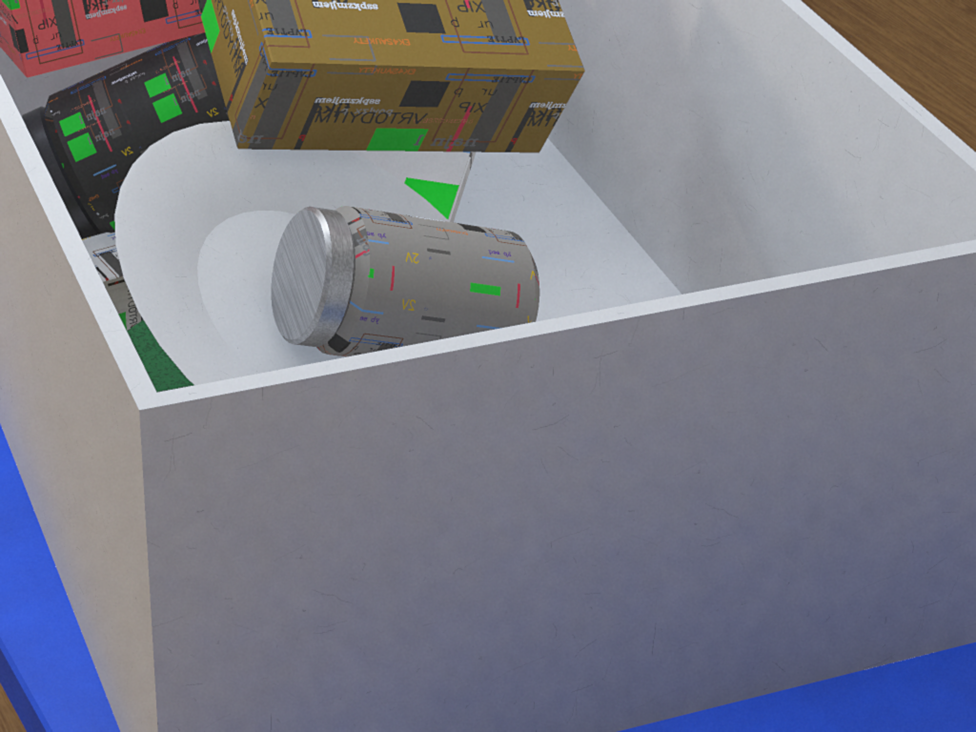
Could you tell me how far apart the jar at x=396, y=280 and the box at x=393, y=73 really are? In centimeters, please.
About 12.6 cm, straight-line.
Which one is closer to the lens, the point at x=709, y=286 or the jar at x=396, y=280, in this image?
Going with the jar at x=396, y=280.
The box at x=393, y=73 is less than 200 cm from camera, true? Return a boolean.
True
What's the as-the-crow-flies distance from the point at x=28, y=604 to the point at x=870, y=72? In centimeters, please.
~46.8 cm
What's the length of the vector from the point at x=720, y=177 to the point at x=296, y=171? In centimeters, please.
Looks like 23.6 cm.
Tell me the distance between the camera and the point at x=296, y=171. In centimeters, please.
About 121.2 cm.
